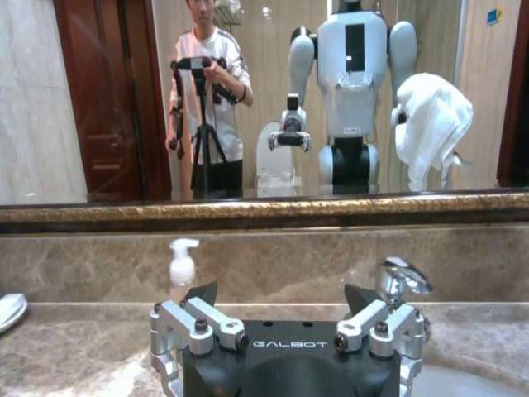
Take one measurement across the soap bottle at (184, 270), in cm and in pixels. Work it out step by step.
Physical span ≈ 4.2 cm
Opposite edges: (170, 269), (194, 272)
Span in pixels = √((194 − 170)² + (272 − 269)²) = 24 px
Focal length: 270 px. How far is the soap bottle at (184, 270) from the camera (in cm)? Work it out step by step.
Distance from the camera = focal length × physical span / span in pixels = 270 × 4.2 / 24 = 47.2 cm
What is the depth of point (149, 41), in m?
1.799
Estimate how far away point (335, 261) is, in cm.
55.8
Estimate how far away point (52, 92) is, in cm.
107.8
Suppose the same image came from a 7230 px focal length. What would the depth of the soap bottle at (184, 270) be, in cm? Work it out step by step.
Distance from the camera = focal length × physical span / span in pixels = 7230 × 4.2 / 24 = 1265.2 cm
